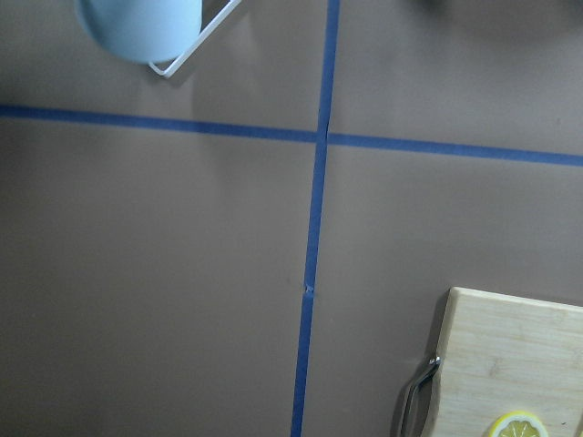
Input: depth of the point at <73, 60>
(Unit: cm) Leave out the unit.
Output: 35.2
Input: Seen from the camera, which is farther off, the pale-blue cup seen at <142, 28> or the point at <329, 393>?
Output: point at <329, 393>
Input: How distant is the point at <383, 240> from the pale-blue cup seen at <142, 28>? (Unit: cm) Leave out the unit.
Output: 24.9
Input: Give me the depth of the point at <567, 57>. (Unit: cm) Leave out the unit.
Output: 36.5
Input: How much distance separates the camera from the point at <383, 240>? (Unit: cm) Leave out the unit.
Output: 37.6
